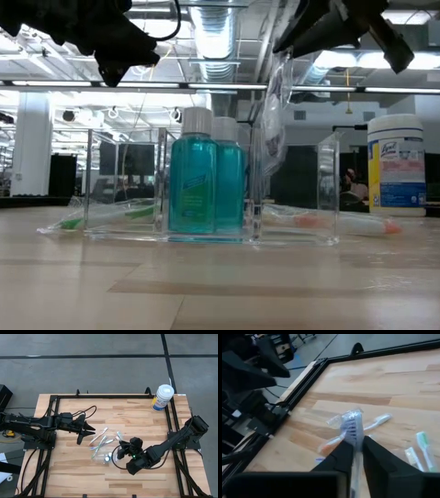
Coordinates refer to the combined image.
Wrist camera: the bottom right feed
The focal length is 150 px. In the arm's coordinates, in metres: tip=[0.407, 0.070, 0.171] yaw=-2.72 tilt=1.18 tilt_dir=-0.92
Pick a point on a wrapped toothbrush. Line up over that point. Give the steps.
Wrapped toothbrush: at (352, 427)
Where the gripper would land: (357, 442)
Offset right in the image ≈ 0.004 m
Offset up in the image ≈ 0.000 m
Image right, in the arm's axes = (cos(yaw), sin(yaw)) = (cos(-2.72), sin(-2.72)) = (-0.912, -0.409)
Image up, in the arm's axes = (-sin(yaw), cos(yaw)) = (0.409, -0.912)
Move = offset right × image right + offset up × image up = 0.004 × (-0.912, -0.409) + 0.000 × (0.409, -0.912) = (-0.004, -0.002) m
Target = tip + move = (0.407, 0.070) + (-0.004, -0.002) = (0.403, 0.068) m
Length of the move = √((-0.004)² + (-0.002)²) = 0.004 m
Lined up before the move (within 0.02 m)? 0.004 < 0.02, so yes
